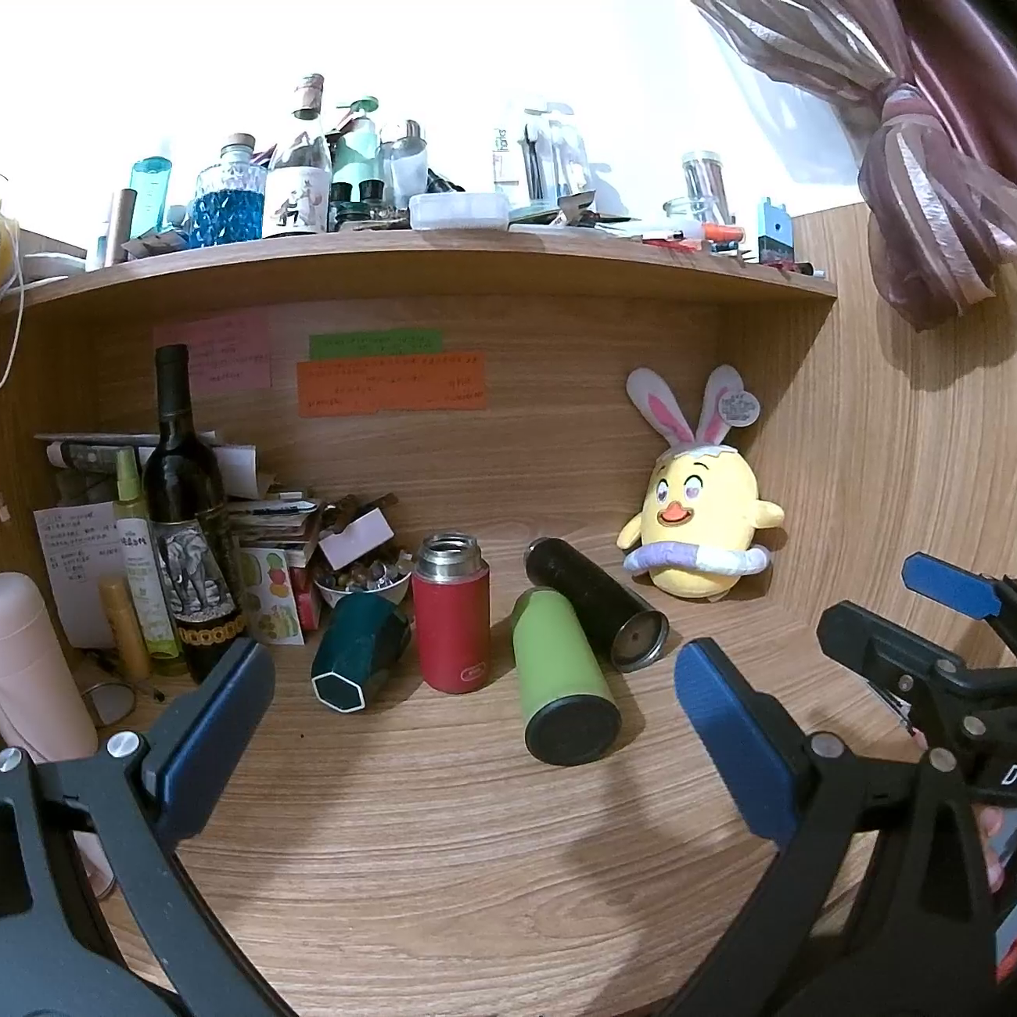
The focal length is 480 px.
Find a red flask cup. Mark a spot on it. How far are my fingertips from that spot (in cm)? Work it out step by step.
Where the fingertips would meet: at (473, 630), depth ≈ 13.1 cm
Red flask cup: at (450, 623), depth ≈ 35.5 cm
Ahead = object depth - fingertip depth = 35.5 - 13.1 = 22.4 cm
Right of the fingertips ≈ -1.8 cm
Down from the fingertips ≈ 5.4 cm
Distance = sqrt(ahead^2 + right^2 + down^2) = sqrt(22.4^2 + (-1.8)^2 + 5.4^2) = 23.1 cm
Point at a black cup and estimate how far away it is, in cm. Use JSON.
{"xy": [597, 603], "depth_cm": 41.7}
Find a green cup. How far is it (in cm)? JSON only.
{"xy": [559, 689], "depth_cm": 28.8}
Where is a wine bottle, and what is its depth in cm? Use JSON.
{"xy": [186, 517], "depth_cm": 31.8}
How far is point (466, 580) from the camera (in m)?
0.351
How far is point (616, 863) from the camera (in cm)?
20.9
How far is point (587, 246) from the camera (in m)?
0.294
